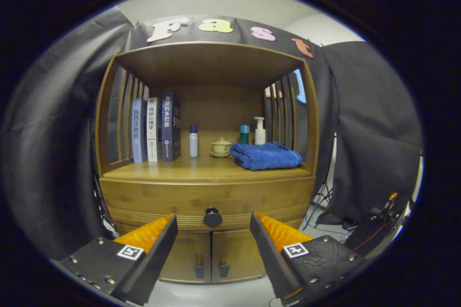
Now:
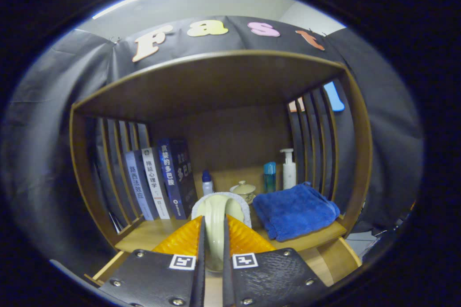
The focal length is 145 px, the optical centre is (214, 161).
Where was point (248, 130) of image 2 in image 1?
[230, 103]
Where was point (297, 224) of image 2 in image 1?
[263, 154]
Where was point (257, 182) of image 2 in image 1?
[233, 141]
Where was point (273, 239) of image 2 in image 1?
[248, 168]
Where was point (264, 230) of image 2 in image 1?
[238, 164]
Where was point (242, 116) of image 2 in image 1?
[227, 92]
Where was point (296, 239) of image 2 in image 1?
[265, 170]
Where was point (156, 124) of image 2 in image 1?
[156, 90]
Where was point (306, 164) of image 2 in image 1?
[274, 133]
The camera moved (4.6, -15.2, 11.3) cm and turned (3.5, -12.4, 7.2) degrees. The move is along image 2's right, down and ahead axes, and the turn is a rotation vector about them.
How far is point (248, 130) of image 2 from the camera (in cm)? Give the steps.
In image 1: (230, 103)
Lens distortion: too large to triangulate
Depth ≈ 46.5 cm
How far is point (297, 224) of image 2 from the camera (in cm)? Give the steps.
In image 1: (263, 154)
Lens distortion: too large to triangulate
Depth ≈ 21.0 cm
